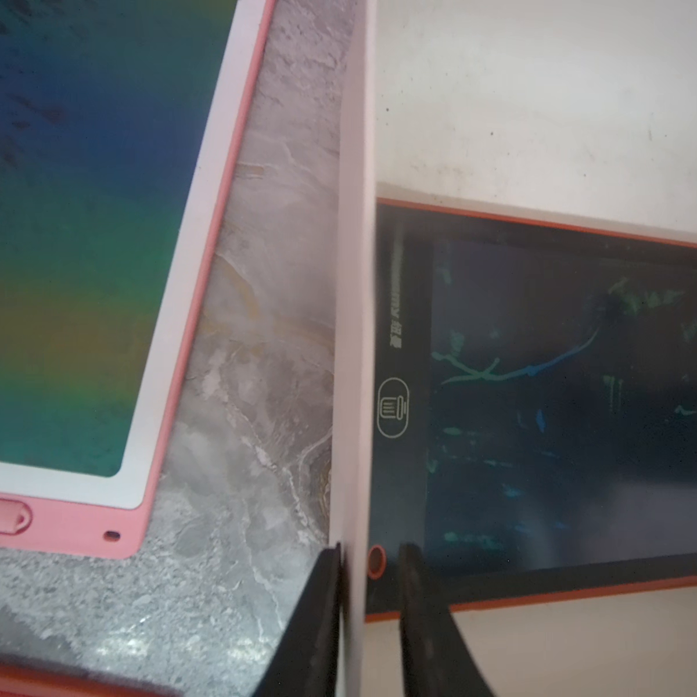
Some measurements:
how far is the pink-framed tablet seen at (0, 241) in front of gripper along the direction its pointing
60 mm more.

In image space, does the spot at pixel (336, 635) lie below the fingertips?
Yes.

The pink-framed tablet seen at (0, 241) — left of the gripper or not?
Yes.

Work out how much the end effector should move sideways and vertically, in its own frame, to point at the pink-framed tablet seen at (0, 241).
Shift 116 mm to the left and 60 mm up.

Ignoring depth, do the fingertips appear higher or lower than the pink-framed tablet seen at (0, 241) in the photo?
In the photo, the fingertips appear lower than the pink-framed tablet seen at (0, 241).

